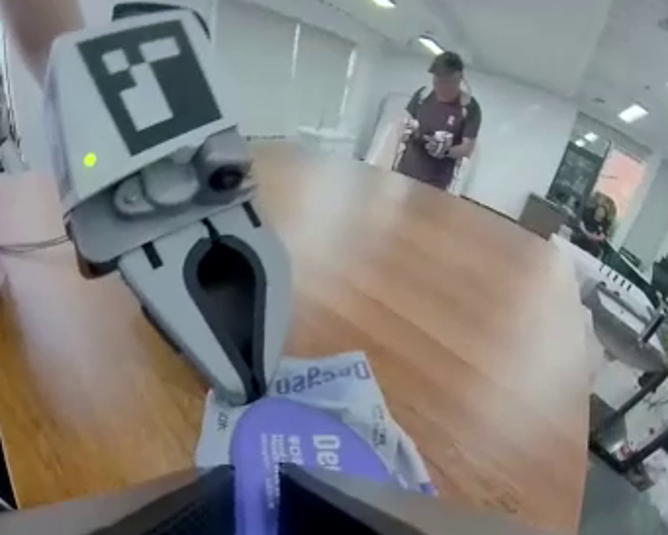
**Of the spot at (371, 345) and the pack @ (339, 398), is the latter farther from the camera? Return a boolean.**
False

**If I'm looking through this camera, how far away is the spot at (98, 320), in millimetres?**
185 millimetres

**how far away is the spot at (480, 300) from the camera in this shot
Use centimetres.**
36.2 centimetres

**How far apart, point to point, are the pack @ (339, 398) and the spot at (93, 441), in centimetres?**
14.6 centimetres

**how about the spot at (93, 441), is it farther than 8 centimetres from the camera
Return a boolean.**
True

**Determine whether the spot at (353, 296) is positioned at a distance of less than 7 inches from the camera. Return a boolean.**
False

